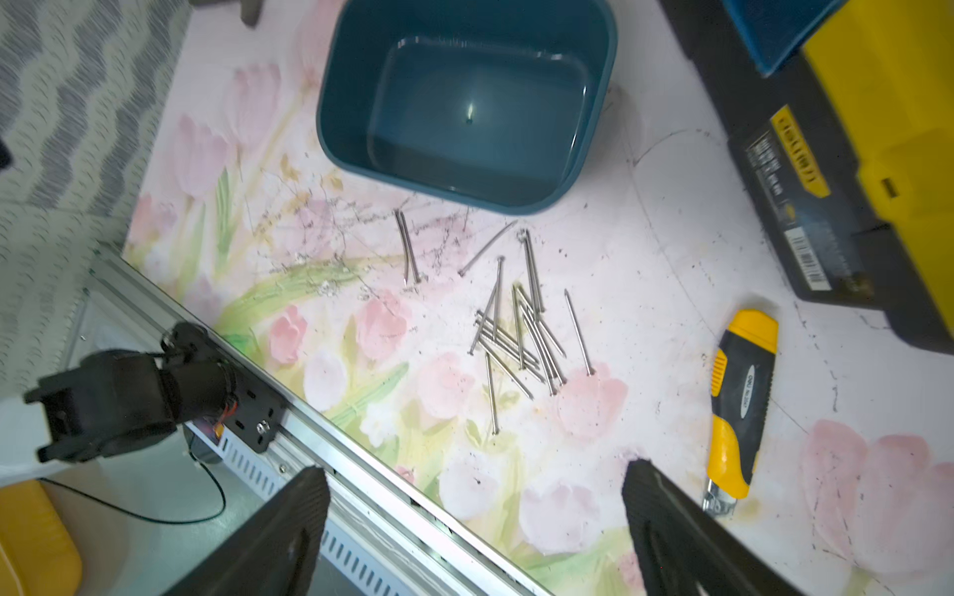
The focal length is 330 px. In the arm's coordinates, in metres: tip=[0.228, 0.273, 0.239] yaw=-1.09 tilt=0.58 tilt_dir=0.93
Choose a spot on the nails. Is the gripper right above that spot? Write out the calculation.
Nails: at (518, 336)
Spot straight below the gripper: (541, 363)
Offset right in the image ≈ -0.021 m
Offset up in the image ≈ 0.023 m
Image right, in the arm's axes = (cos(yaw), sin(yaw)) = (cos(-1.09), sin(-1.09)) = (0.462, -0.887)
Image up, in the arm's axes = (-sin(yaw), cos(yaw)) = (0.887, 0.462)
Move = offset right × image right + offset up × image up = -0.021 × (0.462, -0.887) + 0.023 × (0.887, 0.462) = (0.011, 0.029) m
Target = tip + move = (0.228, 0.273) + (0.011, 0.029) = (0.239, 0.302) m
Distance to move = √(0.011² + 0.029²) = 0.031 m
Lined up (within 0.02 m)? 0.031 ≥ 0.02, so no
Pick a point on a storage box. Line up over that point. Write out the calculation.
Storage box: at (345, 102)
Spot straight below the gripper: (541, 363)
Offset right in the image ≈ -0.182 m
Offset up in the image ≈ 0.235 m
Image right, in the arm's axes = (cos(yaw), sin(yaw)) = (cos(-1.09), sin(-1.09)) = (0.462, -0.887)
Image up, in the arm's axes = (-sin(yaw), cos(yaw)) = (0.887, 0.462)
Move = offset right × image right + offset up × image up = -0.182 × (0.462, -0.887) + 0.235 × (0.887, 0.462) = (0.124, 0.270) m
Target = tip + move = (0.228, 0.273) + (0.124, 0.270) = (0.352, 0.543) m
Distance to move = √(0.124² + 0.270²) = 0.297 m
Lined up already (within 0.02 m)? 0.297 ≥ 0.02, so no
